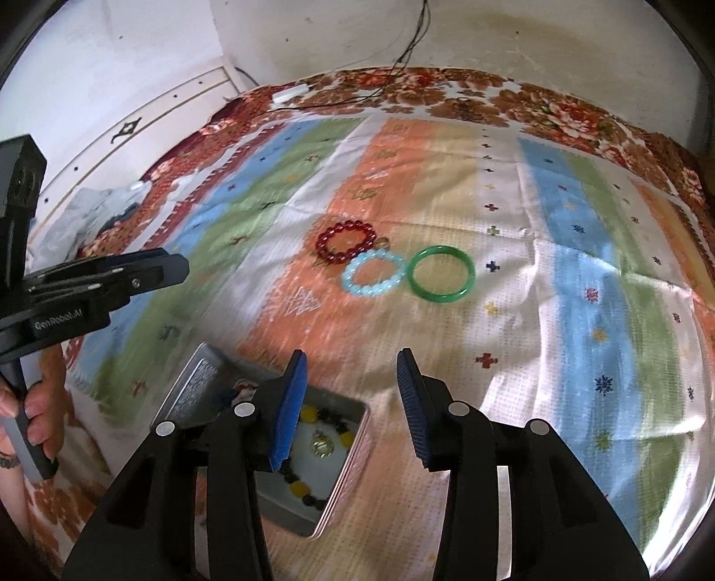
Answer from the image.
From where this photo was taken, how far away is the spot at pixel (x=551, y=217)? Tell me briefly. Looks like 311 mm.
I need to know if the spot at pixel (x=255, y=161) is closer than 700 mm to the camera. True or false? true
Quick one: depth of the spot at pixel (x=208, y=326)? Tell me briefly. Around 274 mm.
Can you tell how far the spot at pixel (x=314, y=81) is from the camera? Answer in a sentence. It's 829 mm away.
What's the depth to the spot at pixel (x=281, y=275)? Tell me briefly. 312 mm from the camera.
